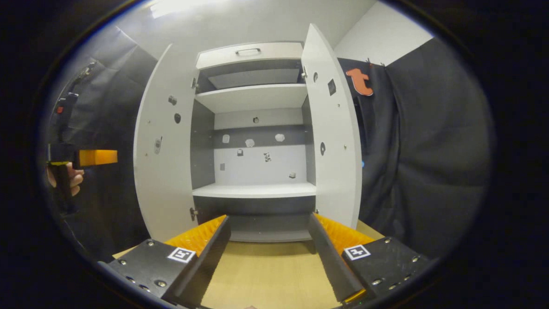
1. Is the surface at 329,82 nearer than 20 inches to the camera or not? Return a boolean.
true
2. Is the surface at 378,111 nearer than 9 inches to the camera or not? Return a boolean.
false
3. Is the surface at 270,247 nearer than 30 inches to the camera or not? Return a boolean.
true
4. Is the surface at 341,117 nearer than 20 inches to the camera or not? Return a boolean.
true
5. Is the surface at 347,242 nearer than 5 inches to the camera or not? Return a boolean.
true
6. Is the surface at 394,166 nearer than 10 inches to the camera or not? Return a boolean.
false
